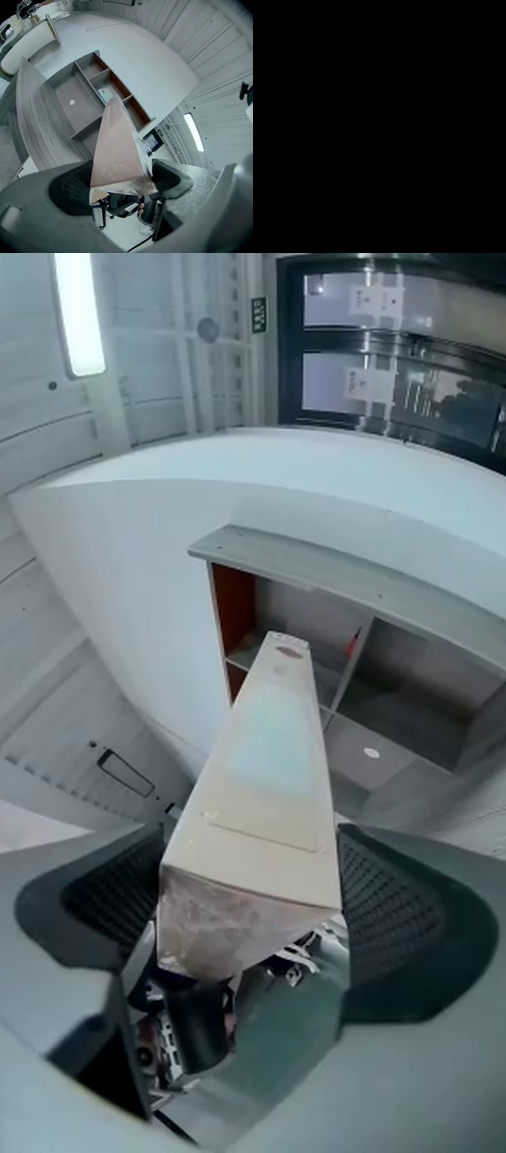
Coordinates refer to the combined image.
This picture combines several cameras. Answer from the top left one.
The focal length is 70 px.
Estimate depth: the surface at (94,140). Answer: 596 millimeters, roughly.
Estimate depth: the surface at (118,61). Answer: 676 millimeters, roughly.
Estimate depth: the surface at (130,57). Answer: 709 millimeters, roughly.
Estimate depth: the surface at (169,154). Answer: 3700 millimeters, roughly.
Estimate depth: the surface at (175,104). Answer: 776 millimeters, roughly.
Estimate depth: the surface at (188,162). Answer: 2747 millimeters, roughly.
